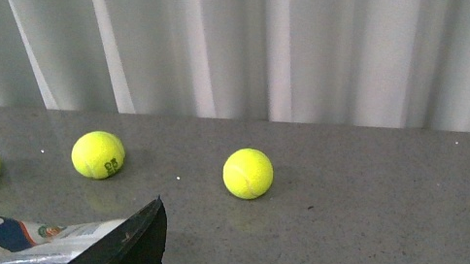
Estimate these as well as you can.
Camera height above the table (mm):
343
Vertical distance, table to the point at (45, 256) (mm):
56
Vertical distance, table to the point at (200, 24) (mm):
185
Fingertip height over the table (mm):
274
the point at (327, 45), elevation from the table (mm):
144
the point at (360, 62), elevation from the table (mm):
117
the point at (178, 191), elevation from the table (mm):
0
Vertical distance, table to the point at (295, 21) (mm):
191
